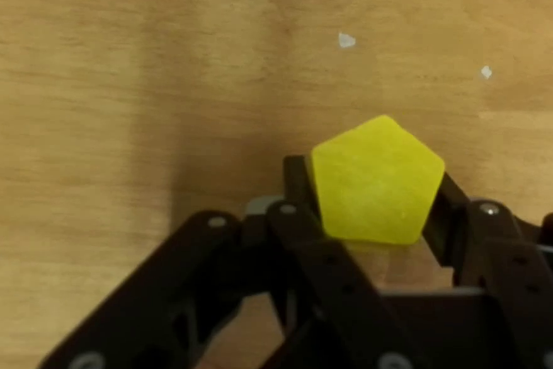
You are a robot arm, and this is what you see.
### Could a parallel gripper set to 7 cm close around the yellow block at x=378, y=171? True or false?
true

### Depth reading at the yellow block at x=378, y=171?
14.2 cm

